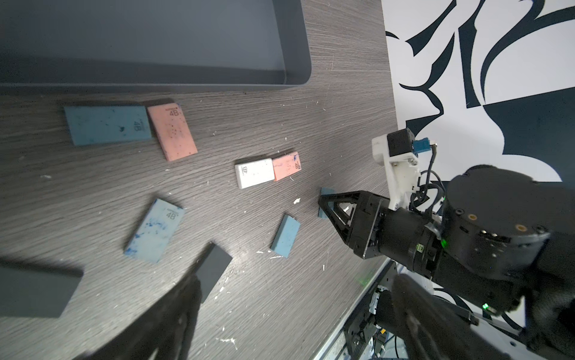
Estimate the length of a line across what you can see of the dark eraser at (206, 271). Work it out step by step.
Real size ≈ 2.3 cm
Opposite edges: (198, 267), (218, 279)
Size in pixels = sqrt((218 - 198)^2 + (279 - 267)^2) = 23 px
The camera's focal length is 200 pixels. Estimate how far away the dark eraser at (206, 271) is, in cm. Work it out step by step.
Depth = focal length * real size / size in pixels = 200 * 2.3 / 23 = 20.0 cm
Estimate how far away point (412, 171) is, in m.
0.23
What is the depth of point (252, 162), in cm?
23.0
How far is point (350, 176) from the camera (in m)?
0.38
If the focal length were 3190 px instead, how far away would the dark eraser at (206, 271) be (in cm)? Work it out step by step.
Depth = focal length * real size / size in pixels = 3190 * 2.3 / 23 = 319.0 cm
